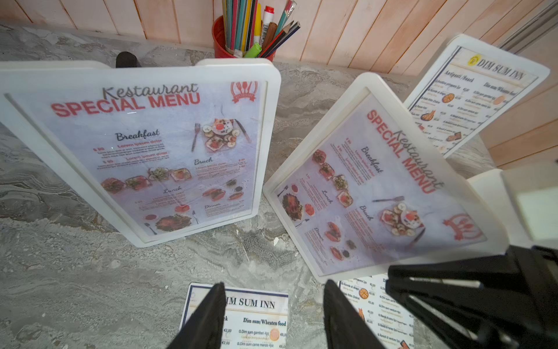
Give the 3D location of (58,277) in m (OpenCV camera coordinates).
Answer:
(-0.257, 0.111, 0.232)

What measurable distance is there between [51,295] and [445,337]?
0.386 m

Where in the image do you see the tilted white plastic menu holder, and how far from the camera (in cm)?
(321,133), 19.6 cm

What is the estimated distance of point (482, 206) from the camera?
13.0 centimetres

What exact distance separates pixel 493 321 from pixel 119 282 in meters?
0.355

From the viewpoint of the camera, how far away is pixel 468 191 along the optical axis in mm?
133

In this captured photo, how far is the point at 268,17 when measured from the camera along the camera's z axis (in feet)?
0.899

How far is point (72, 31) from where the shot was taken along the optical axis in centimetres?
34.9

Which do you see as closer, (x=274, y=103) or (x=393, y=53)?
(x=274, y=103)

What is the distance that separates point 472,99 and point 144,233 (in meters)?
0.485

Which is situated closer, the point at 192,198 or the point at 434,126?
the point at 192,198

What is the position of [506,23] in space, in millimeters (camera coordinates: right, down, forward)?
(568, -354, 478)

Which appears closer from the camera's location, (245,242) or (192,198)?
(192,198)

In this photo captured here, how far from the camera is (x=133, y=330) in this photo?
0.232 m

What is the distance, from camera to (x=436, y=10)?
43.1cm

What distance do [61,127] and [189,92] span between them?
7.8cm

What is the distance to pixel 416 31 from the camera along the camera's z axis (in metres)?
0.465

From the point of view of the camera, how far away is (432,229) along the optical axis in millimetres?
158
